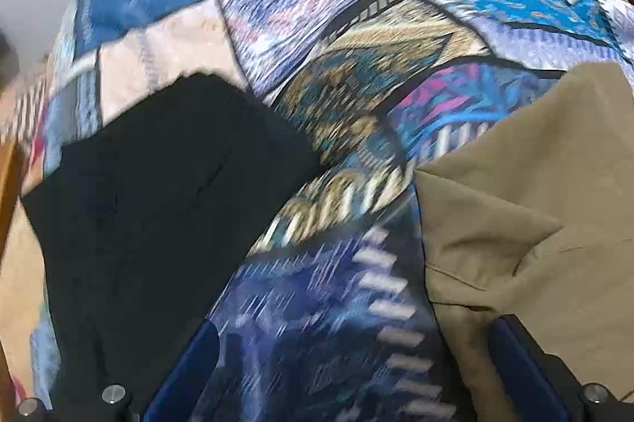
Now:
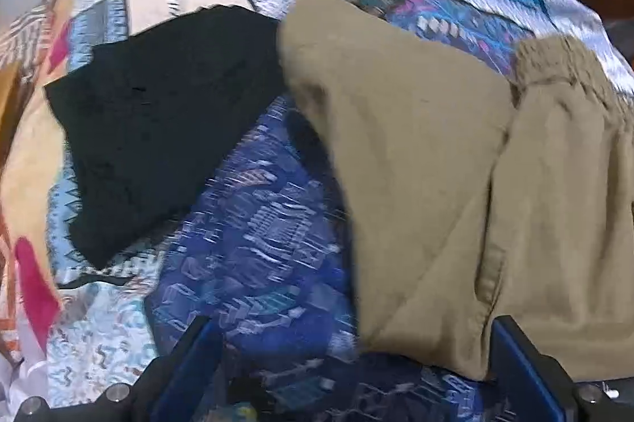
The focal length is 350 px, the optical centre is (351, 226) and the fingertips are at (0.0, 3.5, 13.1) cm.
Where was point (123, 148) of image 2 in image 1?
[97, 291]
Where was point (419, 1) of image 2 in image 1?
[441, 85]
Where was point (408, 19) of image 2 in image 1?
[424, 131]
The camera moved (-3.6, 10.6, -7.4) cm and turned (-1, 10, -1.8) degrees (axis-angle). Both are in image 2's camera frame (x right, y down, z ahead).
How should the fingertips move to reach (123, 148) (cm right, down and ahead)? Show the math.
Match in image 1: (97, 291)
Lens distortion: too large to triangulate
Depth ≈ 24.3 cm
Right of the camera ≈ -19.1 cm
Down from the camera ≈ -6.5 cm
From the fingertips = (right, down, depth) − fingertips = (-19.1, -6.5, 24.3) − (0.0, 3.5, 13.1) = (-19.1, -10.0, 11.2) cm
If I closed now, would that point be between the fingertips? no
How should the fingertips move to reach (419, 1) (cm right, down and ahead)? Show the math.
Match in image 1: (441, 85)
Lens distortion: too large to triangulate
Depth ≈ 22.5 cm
Right of the camera ≈ 5.2 cm
Down from the camera ≈ -17.3 cm
From the fingertips = (right, down, depth) − fingertips = (5.2, -17.3, 22.5) − (0.0, 3.5, 13.1) = (5.2, -20.8, 9.4) cm
If I closed now, would that point be between the fingertips? no
